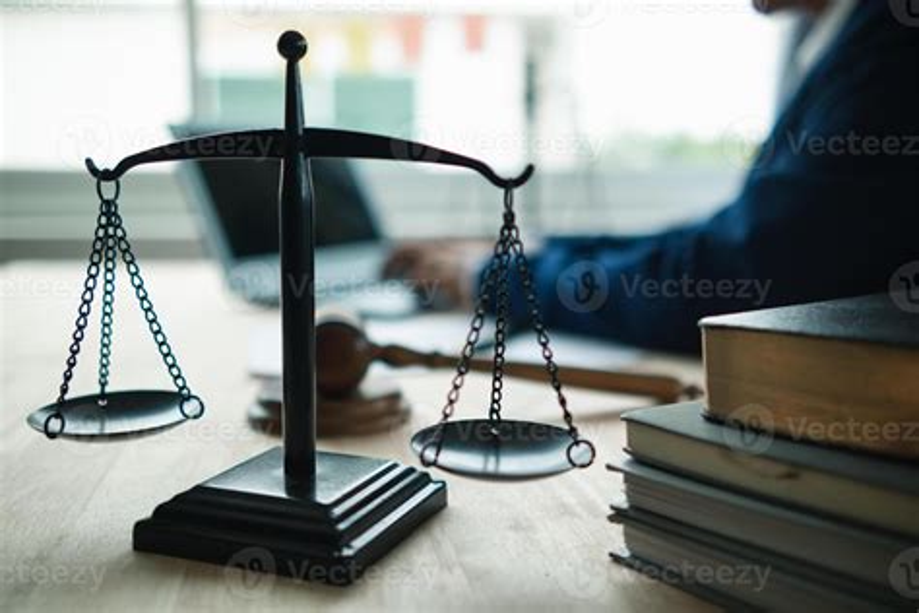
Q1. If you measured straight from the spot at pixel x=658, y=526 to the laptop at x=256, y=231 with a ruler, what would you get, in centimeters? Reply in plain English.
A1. roughly 102.1 cm

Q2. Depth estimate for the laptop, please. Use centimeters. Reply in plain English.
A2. The depth is 174.5 cm.

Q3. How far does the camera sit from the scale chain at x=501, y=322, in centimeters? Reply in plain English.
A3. Depth: 86.9 cm.

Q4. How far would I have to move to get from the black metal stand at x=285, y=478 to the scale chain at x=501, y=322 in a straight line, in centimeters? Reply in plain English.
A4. My estimate is 15.2 cm.

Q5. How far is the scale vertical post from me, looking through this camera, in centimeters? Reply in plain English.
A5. 85.3 cm from the camera.

